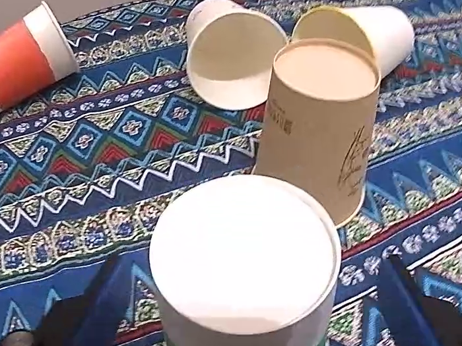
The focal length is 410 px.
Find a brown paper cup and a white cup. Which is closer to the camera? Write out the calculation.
Brown paper cup: pixel (317, 135), depth ≈ 18.0 cm
White cup: pixel (383, 31), depth ≈ 27.9 cm
Comparison: 18.0 < 27.9
Closer: brown paper cup
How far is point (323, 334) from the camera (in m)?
0.119
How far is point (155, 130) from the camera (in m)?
0.287
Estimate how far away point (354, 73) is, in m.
0.183
